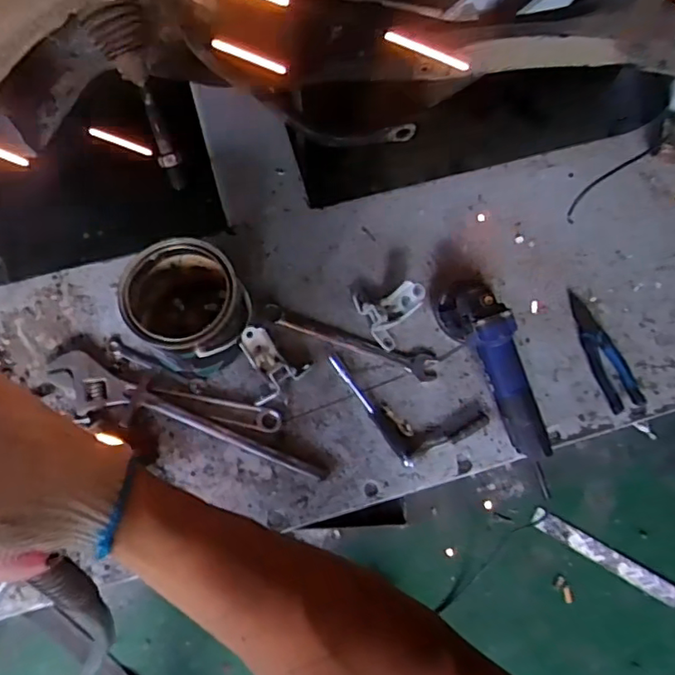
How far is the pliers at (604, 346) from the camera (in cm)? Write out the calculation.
Opposite edges: (575, 293), (633, 403)
Real size across the view ≈ 19.9 cm
Apparent size = √((633 − 575)² + (403 − 293)²) = 124 px
Focal length ≈ 570 px
Depth = focal length × real size / apparent size = 570 × 19.9 / 124 = 91.5 cm
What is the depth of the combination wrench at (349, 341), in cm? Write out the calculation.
Opposite edges: (263, 306), (436, 374)
Real size across the view ≈ 29.6 cm
Apparent size = √((436 − 263)² + (374 − 306)²) = 186 px
Depth = focal length × real size / apparent size = 570 × 29.6 / 186 = 90.7 cm
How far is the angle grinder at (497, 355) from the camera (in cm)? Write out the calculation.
Opposite edges: (448, 288), (551, 455)
Real size across the view ≈ 29.5 cm
Apparent size = √((551 − 448)² + (455 − 288)²) = 196 px
Depth = focal length × real size / apparent size = 570 × 29.5 / 196 = 85.8 cm
